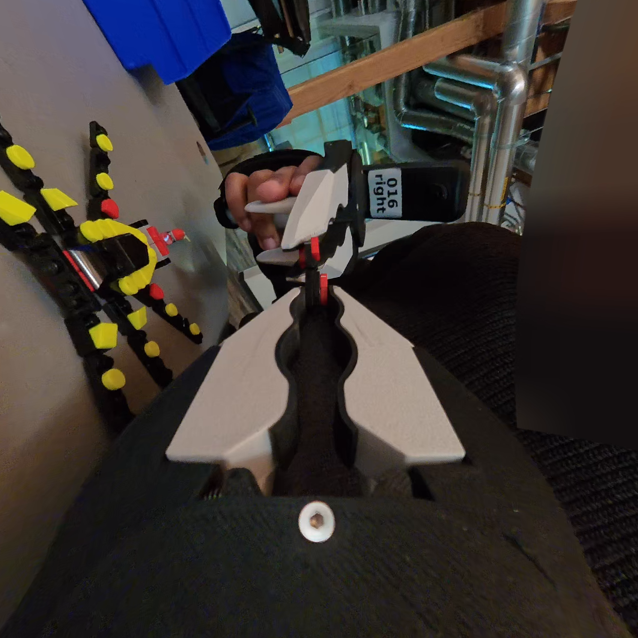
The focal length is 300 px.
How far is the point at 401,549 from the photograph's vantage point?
0.155 feet

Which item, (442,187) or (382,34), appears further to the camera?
(382,34)

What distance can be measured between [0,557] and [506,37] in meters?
3.221

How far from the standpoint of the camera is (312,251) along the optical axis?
0.452 feet

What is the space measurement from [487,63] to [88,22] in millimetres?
2894

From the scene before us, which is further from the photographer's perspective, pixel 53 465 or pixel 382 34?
pixel 382 34

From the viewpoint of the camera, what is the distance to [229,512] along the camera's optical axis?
2.03 inches

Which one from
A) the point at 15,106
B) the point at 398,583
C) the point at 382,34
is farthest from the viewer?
the point at 382,34

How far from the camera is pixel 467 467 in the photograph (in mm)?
62

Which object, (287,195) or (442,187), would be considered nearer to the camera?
(287,195)

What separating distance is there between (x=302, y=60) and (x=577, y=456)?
6101 mm

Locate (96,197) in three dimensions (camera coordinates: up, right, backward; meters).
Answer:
(0.059, -0.108, -0.149)

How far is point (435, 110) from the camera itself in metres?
3.432

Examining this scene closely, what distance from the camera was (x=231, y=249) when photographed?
13.348ft

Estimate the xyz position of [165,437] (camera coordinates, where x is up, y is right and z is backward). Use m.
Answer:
(-0.027, -0.034, -0.068)

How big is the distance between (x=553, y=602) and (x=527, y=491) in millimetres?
19

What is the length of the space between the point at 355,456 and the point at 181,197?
303mm

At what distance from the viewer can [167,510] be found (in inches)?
2.19

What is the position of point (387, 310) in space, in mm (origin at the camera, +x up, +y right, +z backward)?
(7, 61, -263)

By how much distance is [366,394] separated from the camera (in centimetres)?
7.8

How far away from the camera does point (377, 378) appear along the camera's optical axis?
0.273 ft

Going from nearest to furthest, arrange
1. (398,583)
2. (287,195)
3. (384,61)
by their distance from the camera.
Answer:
(398,583) < (287,195) < (384,61)

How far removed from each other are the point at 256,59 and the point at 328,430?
102.54 inches
